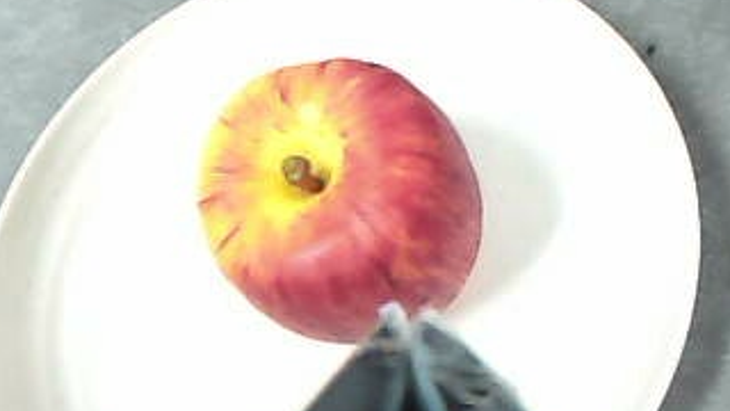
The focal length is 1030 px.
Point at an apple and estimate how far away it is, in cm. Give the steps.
Location: (338, 188)
Edges: (209, 246), (463, 148)
Apparent size = sqrt((463 - 209)^2 + (246 - 148)^2) = 272 px
Actual size ≈ 6.4 cm
Distance = focal length * actual size / apparent size = 1030 * 6.4 / 272 = 24.2 cm
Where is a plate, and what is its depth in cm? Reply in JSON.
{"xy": [131, 382], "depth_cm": 29.0}
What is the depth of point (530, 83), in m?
0.304
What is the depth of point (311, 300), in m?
0.235
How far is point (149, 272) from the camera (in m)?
0.309
